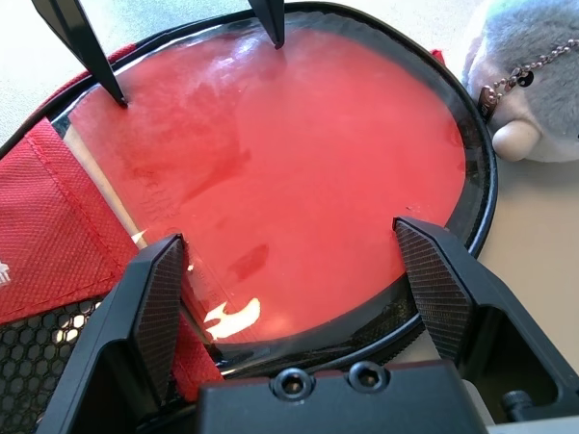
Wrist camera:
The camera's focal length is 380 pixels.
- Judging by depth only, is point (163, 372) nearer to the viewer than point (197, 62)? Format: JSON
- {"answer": true}
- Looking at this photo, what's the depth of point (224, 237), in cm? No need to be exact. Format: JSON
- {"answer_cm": 13}
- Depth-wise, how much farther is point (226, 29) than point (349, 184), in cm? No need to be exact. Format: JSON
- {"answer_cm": 4}
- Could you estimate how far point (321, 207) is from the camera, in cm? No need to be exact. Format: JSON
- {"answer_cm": 13}
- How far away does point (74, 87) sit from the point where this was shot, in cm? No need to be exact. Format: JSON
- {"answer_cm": 16}
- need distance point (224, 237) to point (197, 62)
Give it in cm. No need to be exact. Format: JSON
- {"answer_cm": 9}
